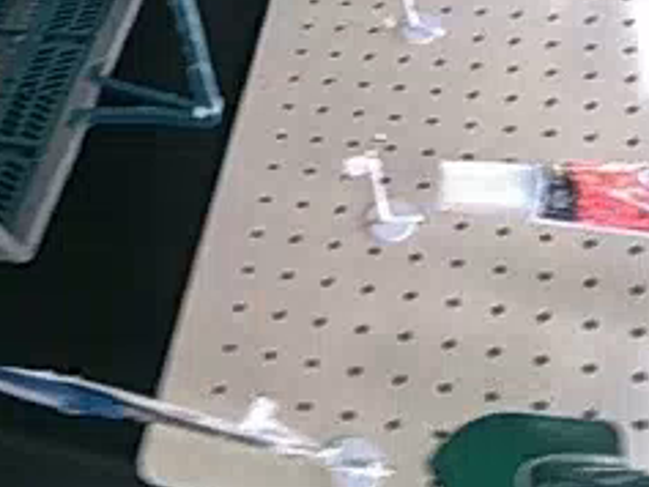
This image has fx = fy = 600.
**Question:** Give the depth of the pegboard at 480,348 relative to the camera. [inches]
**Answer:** 15.9 in.

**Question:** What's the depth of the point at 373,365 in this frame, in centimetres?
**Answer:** 40.2 cm.

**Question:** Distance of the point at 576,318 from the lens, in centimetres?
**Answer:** 40.9 cm.

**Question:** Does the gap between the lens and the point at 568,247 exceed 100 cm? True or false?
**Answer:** False.

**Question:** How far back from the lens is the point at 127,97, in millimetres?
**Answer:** 467 mm.

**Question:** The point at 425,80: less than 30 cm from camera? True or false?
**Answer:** False.

